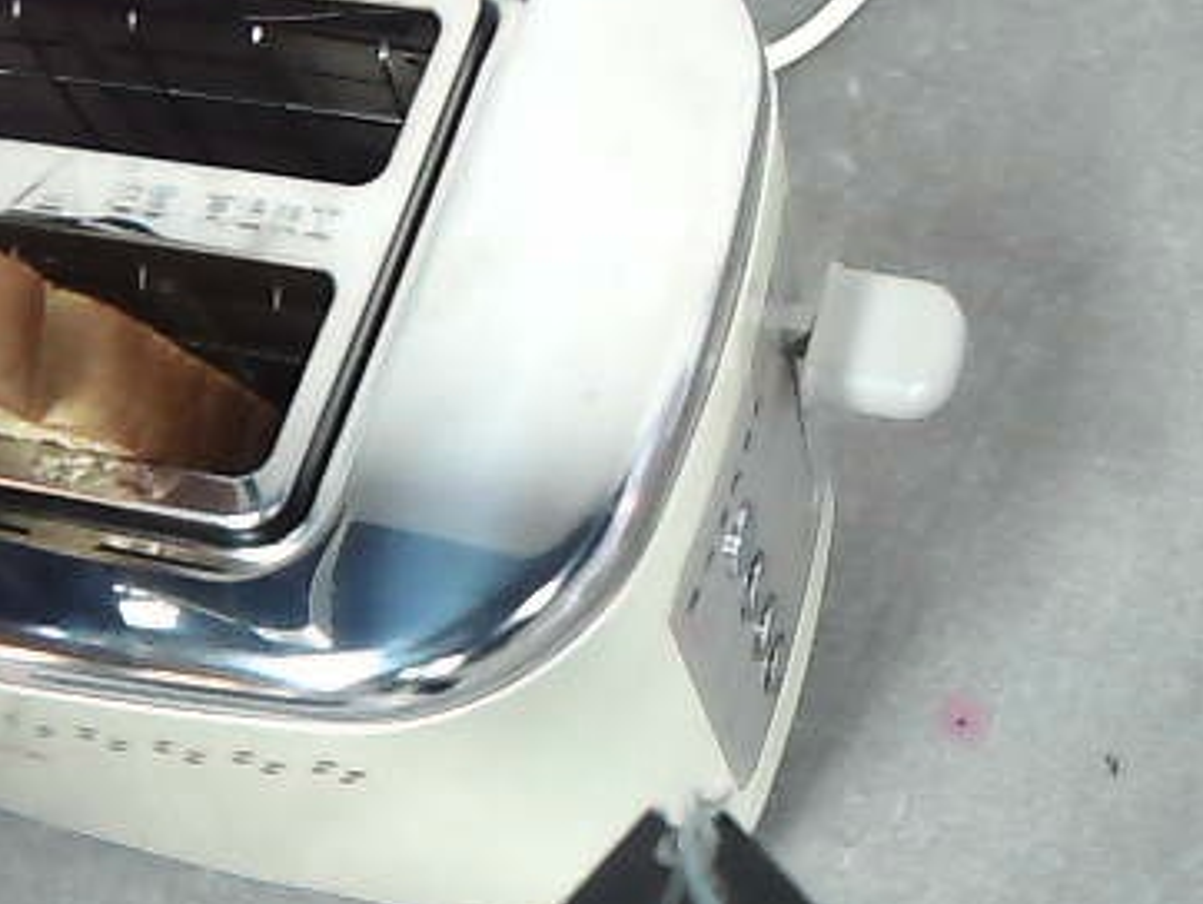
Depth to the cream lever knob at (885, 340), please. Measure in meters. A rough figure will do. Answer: Estimated at 0.27 m.
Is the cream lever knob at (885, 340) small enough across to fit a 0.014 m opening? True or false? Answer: false
